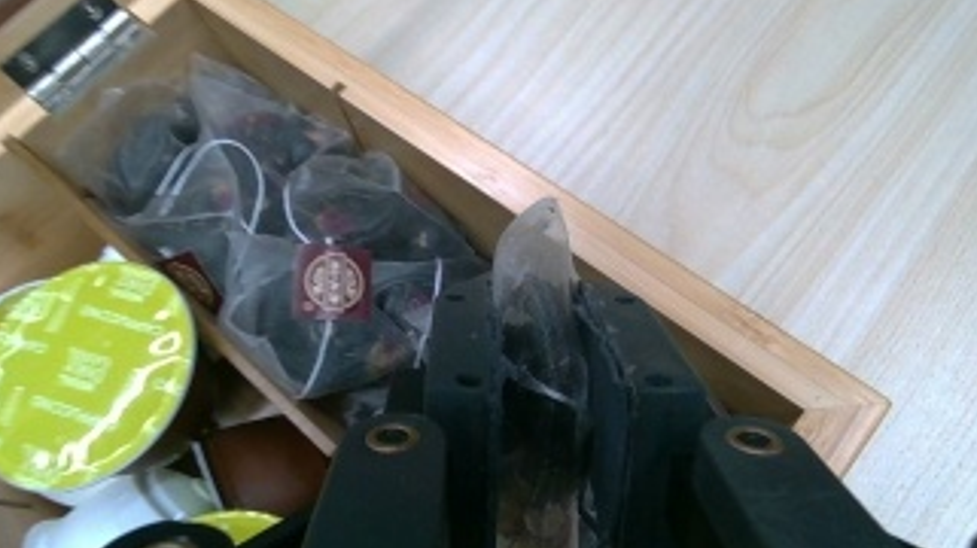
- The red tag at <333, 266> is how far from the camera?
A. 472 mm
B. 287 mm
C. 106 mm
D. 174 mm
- D. 174 mm
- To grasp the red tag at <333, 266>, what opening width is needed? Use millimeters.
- 19 mm
